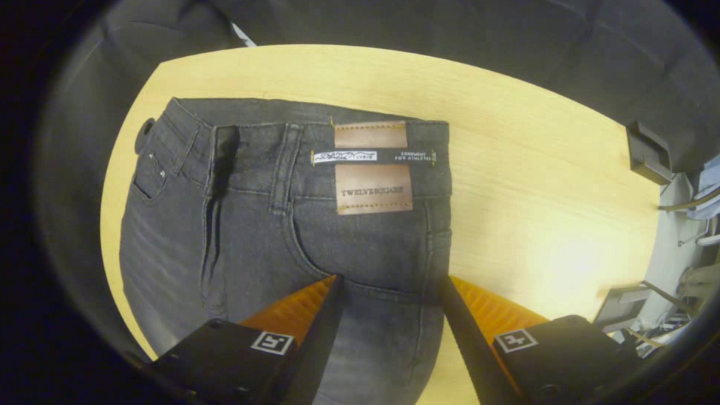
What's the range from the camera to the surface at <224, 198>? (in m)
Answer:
I'd estimate 0.172 metres.
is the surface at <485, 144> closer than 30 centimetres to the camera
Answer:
Yes
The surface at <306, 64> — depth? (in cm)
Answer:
About 18.2 centimetres from the camera.
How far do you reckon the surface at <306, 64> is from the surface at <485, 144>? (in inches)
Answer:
approx 7.0 inches
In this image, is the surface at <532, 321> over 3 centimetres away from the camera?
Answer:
Yes
